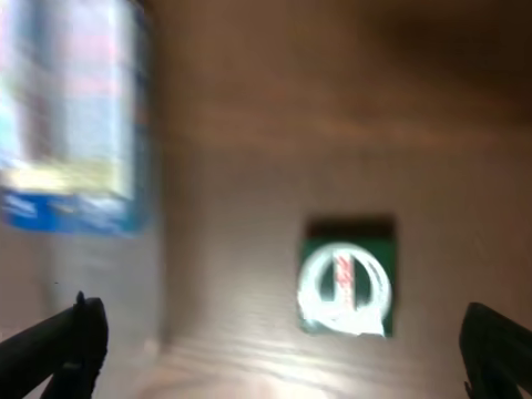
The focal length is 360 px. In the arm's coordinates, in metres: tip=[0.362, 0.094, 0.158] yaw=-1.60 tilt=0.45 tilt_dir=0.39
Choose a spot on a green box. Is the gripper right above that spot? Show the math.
Green box: at (345, 276)
Spot straight below the gripper: (325, 246)
Offset right in the image ≈ 0.013 m
Offset up in the image ≈ -0.019 m
Image right, in the arm's axes = (cos(yaw), sin(yaw)) = (cos(-1.60), sin(-1.60)) = (-0.029, -1.000)
Image up, in the arm's axes = (-sin(yaw), cos(yaw)) = (1.000, -0.029)
Move = offset right × image right + offset up × image up = 0.013 × (-0.029, -1.000) + (-0.019) × (1.000, -0.029) = (-0.019, -0.012) m
Goal = tip + move = (0.362, 0.094) + (-0.019, -0.012) = (0.343, 0.082) m
Distance to move = √((-0.019)² + (-0.012)²) = 0.022 m
Lined up (within 0.02 m)? 0.022 ≥ 0.02, so no
